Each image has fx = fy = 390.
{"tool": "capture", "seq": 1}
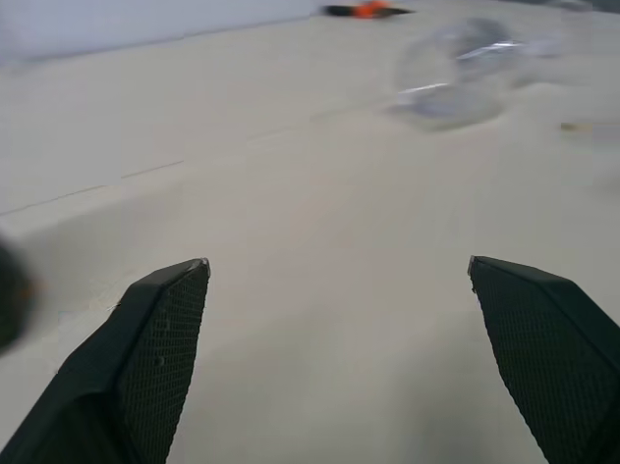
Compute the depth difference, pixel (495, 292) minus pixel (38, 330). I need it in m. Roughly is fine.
-0.08 m

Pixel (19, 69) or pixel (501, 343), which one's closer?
pixel (501, 343)

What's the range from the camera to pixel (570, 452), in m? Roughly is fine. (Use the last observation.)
0.06 m

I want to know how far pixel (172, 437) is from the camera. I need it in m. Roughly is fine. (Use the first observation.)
0.07 m

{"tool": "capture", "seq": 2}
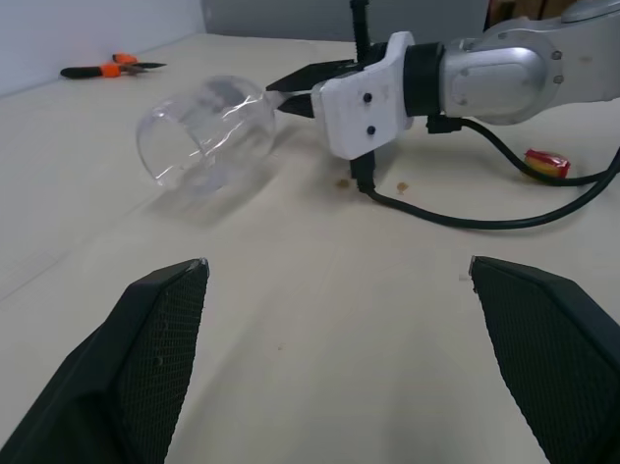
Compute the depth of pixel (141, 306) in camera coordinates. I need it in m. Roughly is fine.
0.07 m

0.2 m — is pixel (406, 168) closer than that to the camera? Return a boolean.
false

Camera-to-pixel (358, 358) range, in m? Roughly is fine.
0.18 m

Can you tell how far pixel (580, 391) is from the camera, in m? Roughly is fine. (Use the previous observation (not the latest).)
0.06 m

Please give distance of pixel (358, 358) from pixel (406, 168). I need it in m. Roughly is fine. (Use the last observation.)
0.19 m

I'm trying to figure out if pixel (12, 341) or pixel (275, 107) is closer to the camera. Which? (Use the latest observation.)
pixel (12, 341)

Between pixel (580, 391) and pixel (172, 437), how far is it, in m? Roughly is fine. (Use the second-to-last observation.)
0.07 m

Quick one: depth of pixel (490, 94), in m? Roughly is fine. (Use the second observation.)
0.24 m

